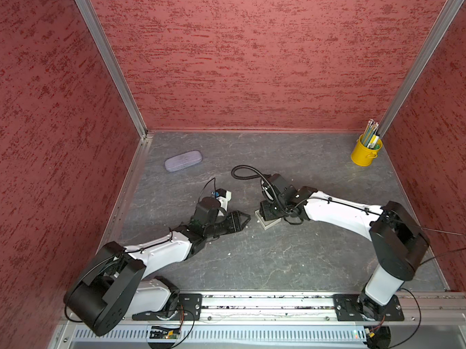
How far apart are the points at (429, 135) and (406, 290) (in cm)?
57.3
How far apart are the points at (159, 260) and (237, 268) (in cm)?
36.9
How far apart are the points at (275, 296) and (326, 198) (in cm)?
40.6
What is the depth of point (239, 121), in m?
1.225
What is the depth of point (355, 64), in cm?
98.3
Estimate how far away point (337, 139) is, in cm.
121.6
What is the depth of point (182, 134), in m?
1.226
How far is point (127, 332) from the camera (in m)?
0.717
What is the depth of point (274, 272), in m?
0.825
